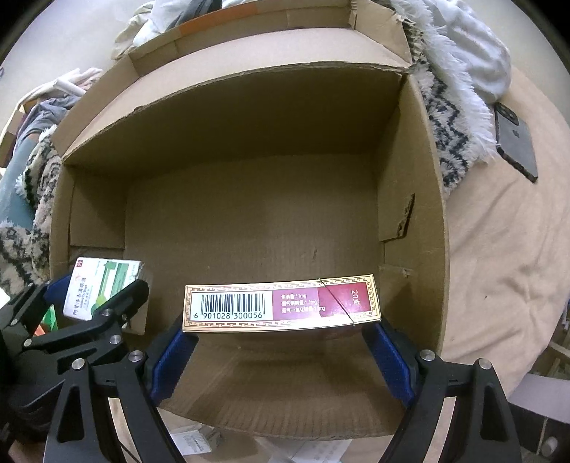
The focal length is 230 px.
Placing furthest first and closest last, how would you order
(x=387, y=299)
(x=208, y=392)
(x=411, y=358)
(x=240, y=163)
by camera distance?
(x=240, y=163), (x=387, y=299), (x=208, y=392), (x=411, y=358)

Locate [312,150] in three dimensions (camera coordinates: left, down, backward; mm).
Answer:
(-22, -64, -168)

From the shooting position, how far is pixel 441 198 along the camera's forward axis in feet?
0.241

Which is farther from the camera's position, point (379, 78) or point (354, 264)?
point (354, 264)

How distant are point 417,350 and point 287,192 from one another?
0.140 m

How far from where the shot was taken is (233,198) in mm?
183

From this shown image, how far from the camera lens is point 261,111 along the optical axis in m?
0.119

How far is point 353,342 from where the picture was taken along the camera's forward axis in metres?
0.160

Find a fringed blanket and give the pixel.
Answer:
(449, 106)

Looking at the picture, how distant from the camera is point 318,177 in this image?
0.559ft

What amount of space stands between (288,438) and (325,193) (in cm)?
16.0

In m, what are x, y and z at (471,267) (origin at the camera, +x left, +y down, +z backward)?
(-0.158, 0.026, -0.140)

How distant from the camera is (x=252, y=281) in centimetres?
17.1

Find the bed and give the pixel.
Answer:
(504,252)

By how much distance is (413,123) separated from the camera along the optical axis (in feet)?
0.284

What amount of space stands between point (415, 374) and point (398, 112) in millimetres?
125

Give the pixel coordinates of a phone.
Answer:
[515, 142]

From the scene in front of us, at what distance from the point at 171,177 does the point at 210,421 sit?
0.682 feet

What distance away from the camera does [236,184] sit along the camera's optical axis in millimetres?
184

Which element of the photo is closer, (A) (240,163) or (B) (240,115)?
(B) (240,115)
